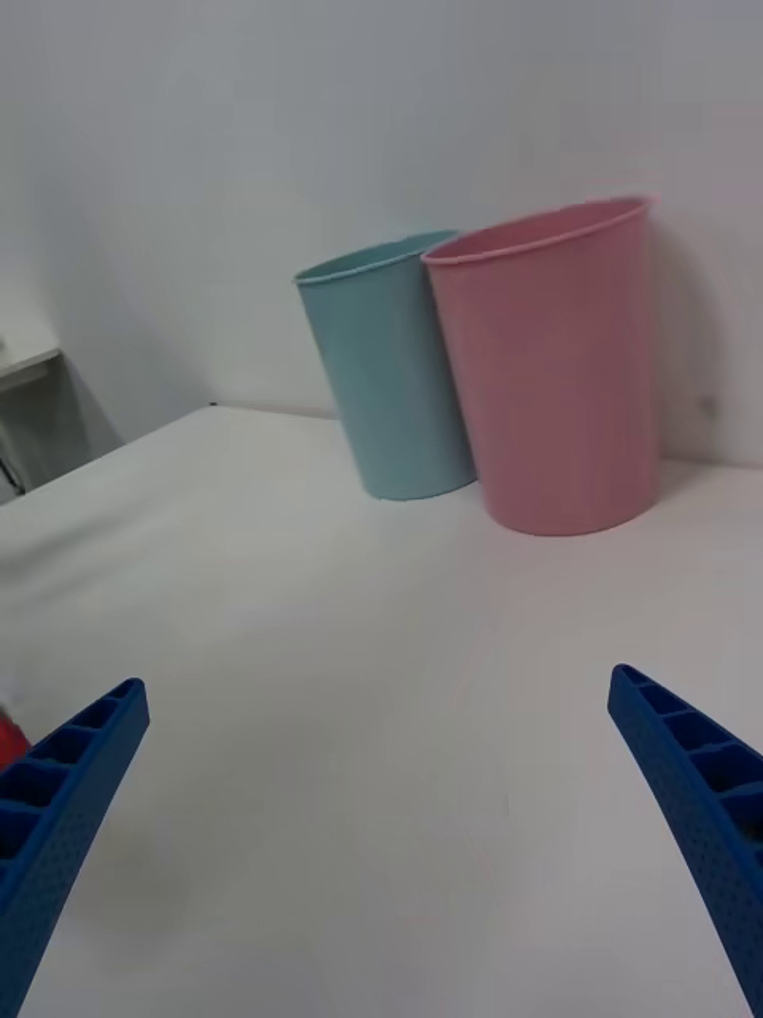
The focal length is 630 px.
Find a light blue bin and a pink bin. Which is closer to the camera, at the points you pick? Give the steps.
Light blue bin: at (388, 368), depth: about 54.9 cm
Pink bin: at (553, 368), depth: about 42.9 cm
Compare the depths: 42.9 < 54.9
Closer to the camera: pink bin
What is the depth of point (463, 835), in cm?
29.9
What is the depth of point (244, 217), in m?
0.831
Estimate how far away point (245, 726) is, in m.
0.403
